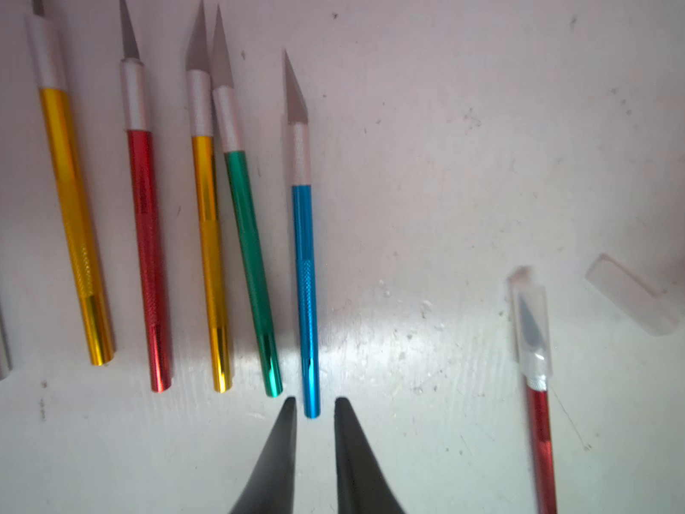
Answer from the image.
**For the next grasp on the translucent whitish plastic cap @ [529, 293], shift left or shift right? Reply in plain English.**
That's right.

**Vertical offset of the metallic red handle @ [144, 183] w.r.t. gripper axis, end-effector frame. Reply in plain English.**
Moving 63 mm up aligns it.

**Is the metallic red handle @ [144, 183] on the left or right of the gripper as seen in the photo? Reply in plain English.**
I'd say left.

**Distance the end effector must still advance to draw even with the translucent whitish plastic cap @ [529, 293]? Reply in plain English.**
Approx. 46 mm.

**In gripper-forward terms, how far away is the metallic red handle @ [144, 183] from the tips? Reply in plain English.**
Still 39 mm.

